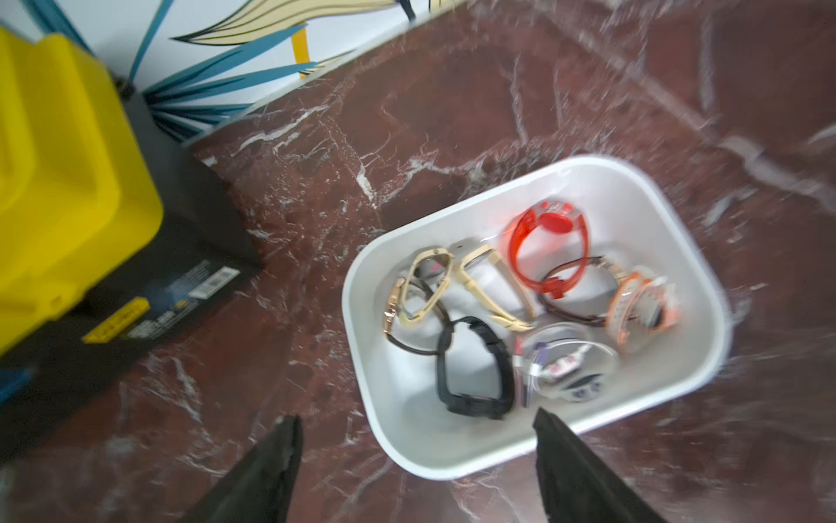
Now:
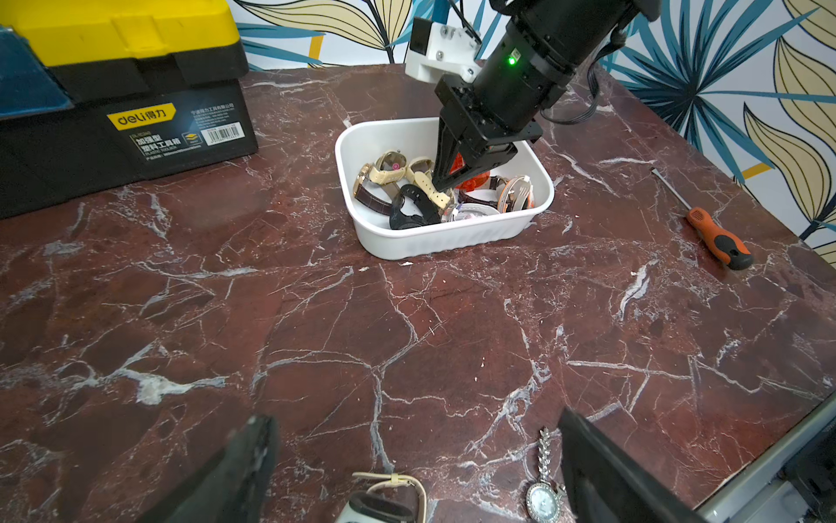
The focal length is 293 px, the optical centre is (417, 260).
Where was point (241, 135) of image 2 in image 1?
[235, 273]
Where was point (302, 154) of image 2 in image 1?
[315, 255]
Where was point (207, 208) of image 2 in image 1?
[229, 369]
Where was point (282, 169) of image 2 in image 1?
[296, 289]
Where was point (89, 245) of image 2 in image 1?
[138, 438]
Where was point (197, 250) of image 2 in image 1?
[230, 433]
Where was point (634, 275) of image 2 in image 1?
out of view
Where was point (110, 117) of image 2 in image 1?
[85, 338]
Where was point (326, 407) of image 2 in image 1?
out of view
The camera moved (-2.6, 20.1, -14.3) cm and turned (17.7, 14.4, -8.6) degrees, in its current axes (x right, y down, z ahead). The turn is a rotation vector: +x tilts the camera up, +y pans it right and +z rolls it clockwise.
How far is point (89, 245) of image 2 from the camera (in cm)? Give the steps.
Same point in image 1: (138, 438)
Lens distortion: small, but non-square pixels can throw off triangulation
Depth by eye ≈ 29.7 cm
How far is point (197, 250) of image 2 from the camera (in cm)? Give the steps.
Same point in image 1: (230, 433)
Lens distortion: small, but non-square pixels can throw off triangulation
Depth by eye ≈ 31.1 cm
